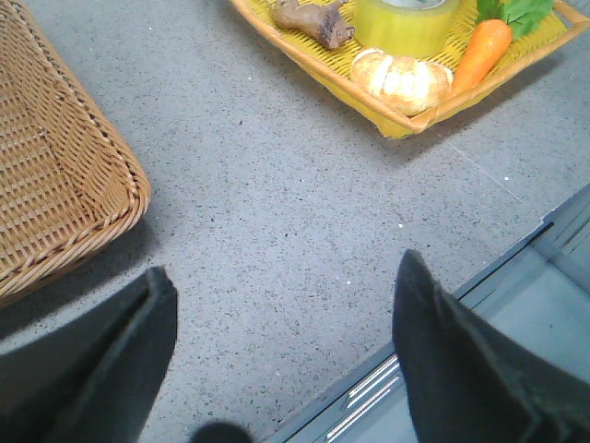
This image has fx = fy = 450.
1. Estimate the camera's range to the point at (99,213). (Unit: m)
About 0.345 metres from the camera.
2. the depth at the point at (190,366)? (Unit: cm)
About 29.8 centimetres from the camera.
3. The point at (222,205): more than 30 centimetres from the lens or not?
yes
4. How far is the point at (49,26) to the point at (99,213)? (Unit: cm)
roughly 30.5 centimetres
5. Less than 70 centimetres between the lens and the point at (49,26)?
yes
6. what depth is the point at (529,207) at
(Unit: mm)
Its depth is about 395 millimetres.
